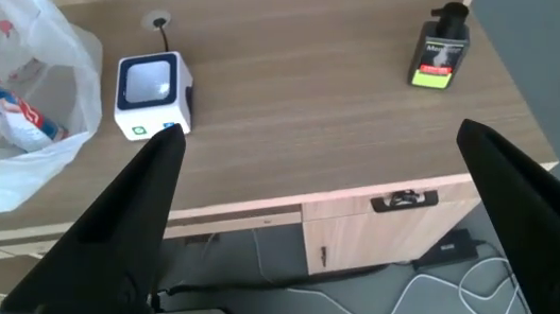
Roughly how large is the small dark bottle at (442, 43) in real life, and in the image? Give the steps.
True span ≈ 12.9 cm
Opposite edges: (428, 87), (457, 2)
Span in pixels = sqrt((457 - 428)^2 + (87 - 2)^2) = 90 px
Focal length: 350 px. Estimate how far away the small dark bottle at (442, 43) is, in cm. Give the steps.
Distance from the camera = focal length * true span / span in pixels = 350 * 12.9 / 90 = 50.2 cm
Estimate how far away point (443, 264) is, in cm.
110.6
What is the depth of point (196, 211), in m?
0.47
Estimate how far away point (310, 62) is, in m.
0.59
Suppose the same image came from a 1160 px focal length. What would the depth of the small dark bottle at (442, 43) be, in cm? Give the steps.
Distance from the camera = focal length * true span / span in pixels = 1160 * 12.9 / 90 = 166.3 cm
